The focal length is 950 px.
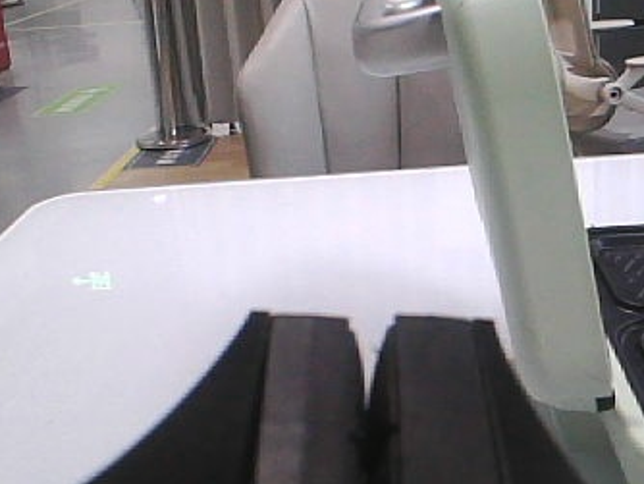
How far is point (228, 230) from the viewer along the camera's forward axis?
0.815 meters

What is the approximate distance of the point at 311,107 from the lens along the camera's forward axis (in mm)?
1434

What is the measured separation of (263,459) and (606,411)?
0.338 meters

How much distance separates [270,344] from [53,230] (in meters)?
0.780

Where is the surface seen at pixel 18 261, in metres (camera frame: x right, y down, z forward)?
(-0.245, 0.015, 0.789)

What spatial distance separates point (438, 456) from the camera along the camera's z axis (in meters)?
0.089

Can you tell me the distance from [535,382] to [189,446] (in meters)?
0.279

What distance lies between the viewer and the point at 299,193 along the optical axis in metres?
0.895

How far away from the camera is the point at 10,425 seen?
55.0cm

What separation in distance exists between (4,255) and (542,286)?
1.918 ft

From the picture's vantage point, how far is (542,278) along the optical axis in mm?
328

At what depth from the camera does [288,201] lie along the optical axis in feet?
2.886

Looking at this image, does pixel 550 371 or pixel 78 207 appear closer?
pixel 550 371

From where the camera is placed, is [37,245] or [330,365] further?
[37,245]

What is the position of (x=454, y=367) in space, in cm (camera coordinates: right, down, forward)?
(1.4, 1.4, 10.4)

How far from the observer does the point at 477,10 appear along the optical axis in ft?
1.020

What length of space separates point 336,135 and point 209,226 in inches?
25.76

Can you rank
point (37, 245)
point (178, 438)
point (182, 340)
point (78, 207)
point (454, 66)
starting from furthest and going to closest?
point (78, 207), point (37, 245), point (182, 340), point (454, 66), point (178, 438)

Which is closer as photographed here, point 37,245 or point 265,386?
point 265,386

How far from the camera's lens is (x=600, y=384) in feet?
1.126

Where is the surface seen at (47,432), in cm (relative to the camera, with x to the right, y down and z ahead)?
(-14.9, 10.3, 53.8)

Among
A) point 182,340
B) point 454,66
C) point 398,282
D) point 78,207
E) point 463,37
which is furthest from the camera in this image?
point 78,207
